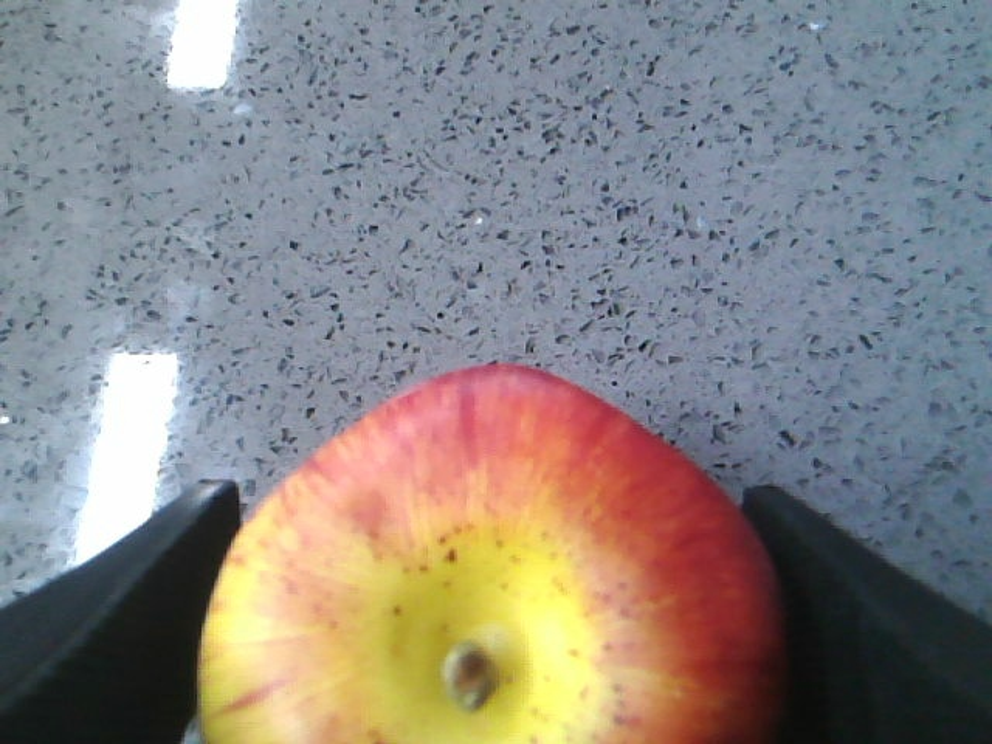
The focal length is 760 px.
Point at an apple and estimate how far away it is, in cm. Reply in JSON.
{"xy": [493, 566], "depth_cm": 8.3}
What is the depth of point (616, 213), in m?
0.158
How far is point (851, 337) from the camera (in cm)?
14.9
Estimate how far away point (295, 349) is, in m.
0.151
